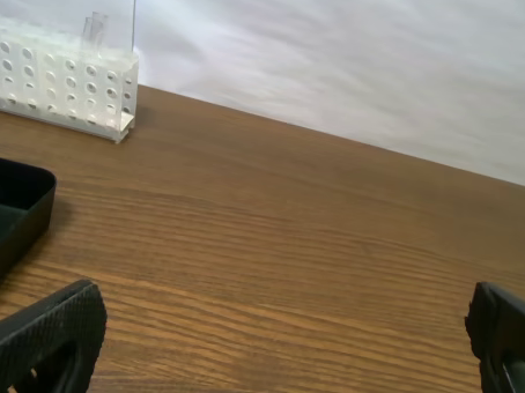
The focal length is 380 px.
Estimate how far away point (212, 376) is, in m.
0.25
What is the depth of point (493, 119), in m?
0.64
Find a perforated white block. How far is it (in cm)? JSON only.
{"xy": [34, 74], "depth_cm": 41.5}
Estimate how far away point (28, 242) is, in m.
0.29
